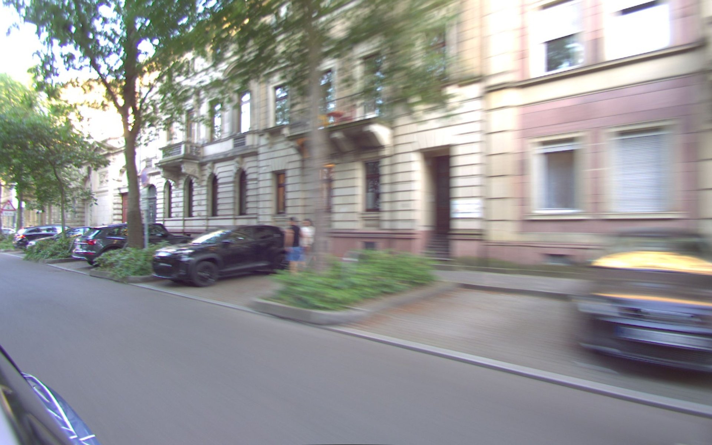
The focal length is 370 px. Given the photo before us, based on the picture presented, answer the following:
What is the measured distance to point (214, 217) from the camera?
2038 cm

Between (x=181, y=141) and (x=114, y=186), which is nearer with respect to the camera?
(x=181, y=141)

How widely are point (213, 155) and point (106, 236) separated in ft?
24.3

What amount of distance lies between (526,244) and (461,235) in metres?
1.79

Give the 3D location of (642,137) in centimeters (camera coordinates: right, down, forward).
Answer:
(677, -188, 857)

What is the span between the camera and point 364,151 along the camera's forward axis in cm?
1335

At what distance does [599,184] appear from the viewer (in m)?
8.91

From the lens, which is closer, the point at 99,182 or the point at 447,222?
the point at 447,222

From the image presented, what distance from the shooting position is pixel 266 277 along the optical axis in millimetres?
11187

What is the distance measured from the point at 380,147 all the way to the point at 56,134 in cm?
1500

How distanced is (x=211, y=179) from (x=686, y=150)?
63.1 feet

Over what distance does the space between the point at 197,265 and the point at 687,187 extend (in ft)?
37.2

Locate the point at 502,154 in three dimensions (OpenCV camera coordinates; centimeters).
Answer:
(418, -180, 1020)

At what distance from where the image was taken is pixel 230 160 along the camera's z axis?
734 inches

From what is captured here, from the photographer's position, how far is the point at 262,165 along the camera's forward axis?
55.1 feet

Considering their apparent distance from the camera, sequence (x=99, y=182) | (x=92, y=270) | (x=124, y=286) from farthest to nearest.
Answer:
1. (x=99, y=182)
2. (x=92, y=270)
3. (x=124, y=286)

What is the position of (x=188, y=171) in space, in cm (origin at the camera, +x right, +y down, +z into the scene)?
(-870, -258, 1986)

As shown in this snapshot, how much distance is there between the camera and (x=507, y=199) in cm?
1007

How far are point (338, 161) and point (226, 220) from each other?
7878 millimetres

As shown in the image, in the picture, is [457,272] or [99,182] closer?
[457,272]

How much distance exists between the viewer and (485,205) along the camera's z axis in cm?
1063

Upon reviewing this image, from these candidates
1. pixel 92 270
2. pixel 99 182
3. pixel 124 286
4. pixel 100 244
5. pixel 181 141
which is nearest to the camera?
pixel 124 286

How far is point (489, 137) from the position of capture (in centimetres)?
1043
